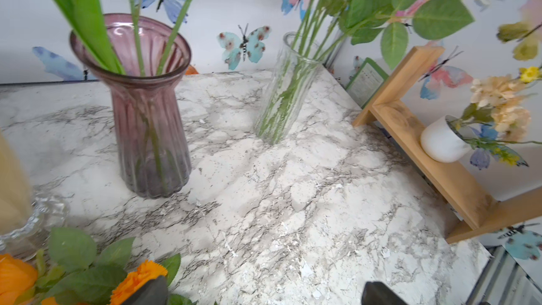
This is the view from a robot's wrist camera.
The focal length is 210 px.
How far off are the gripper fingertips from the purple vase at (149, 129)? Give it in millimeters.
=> 216 mm
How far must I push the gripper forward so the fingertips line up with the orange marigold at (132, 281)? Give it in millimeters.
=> 83 mm
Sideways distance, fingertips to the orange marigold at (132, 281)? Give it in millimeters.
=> 135 mm to the left
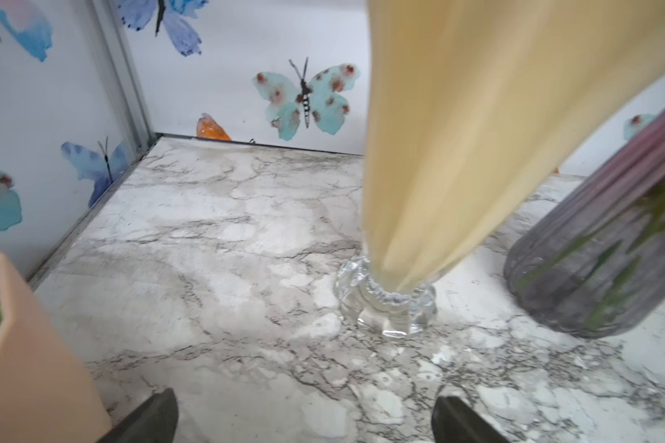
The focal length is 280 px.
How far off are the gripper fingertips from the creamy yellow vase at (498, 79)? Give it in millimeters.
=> 120 mm
